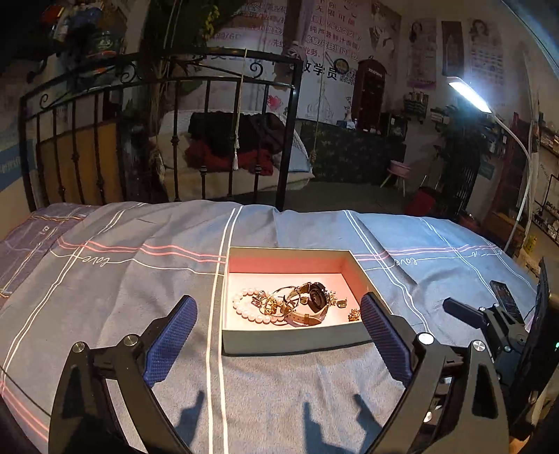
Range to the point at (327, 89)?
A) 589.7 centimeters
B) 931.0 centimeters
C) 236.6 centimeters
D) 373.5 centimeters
C
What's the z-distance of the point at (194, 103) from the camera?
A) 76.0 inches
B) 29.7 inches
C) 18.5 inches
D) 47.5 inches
A
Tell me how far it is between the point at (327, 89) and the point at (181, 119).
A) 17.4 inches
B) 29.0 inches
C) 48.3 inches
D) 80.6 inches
D
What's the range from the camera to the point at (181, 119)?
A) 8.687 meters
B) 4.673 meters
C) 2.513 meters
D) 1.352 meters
D
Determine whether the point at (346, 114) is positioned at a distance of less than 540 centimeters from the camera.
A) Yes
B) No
A
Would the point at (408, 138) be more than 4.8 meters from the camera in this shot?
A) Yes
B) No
B
